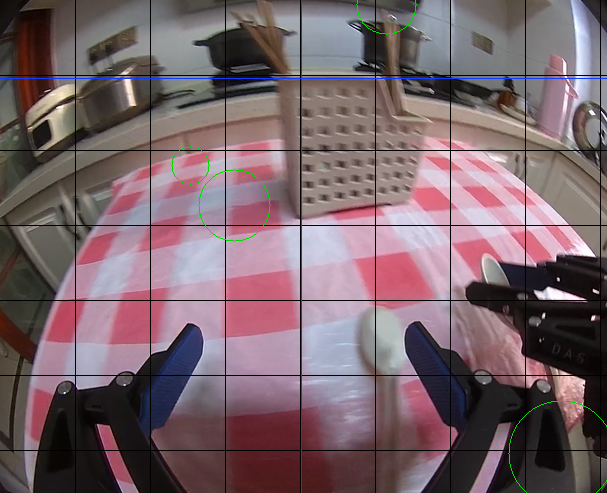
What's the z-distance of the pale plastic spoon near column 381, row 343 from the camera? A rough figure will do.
6 inches
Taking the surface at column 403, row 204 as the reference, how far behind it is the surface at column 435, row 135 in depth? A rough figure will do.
9 inches
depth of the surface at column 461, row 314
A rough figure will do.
7 inches
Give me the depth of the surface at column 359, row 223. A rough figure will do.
10 inches
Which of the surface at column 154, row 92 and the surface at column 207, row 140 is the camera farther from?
The surface at column 154, row 92
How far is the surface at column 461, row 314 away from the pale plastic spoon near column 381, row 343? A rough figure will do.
3 inches
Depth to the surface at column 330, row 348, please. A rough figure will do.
6 inches
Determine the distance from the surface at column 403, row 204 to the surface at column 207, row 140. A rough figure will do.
16 inches
